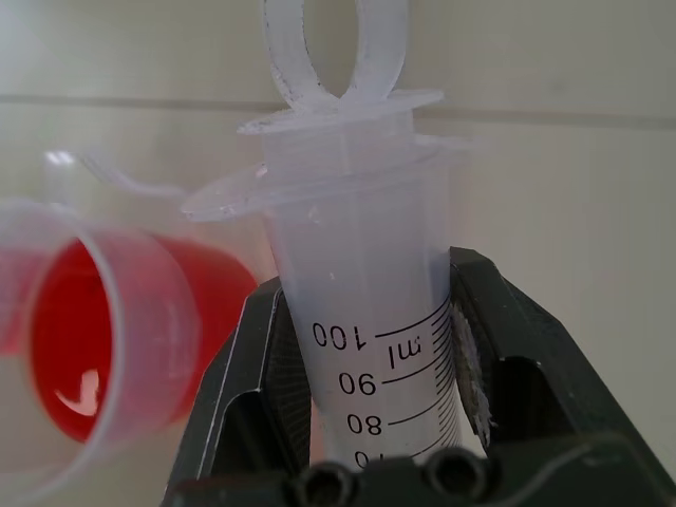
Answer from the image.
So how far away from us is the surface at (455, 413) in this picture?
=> around 3 in
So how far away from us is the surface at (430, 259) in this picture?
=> around 3 in
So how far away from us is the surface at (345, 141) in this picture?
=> around 3 in
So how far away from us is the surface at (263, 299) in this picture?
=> around 3 in
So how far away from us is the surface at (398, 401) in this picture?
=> around 3 in
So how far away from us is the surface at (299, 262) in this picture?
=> around 3 in
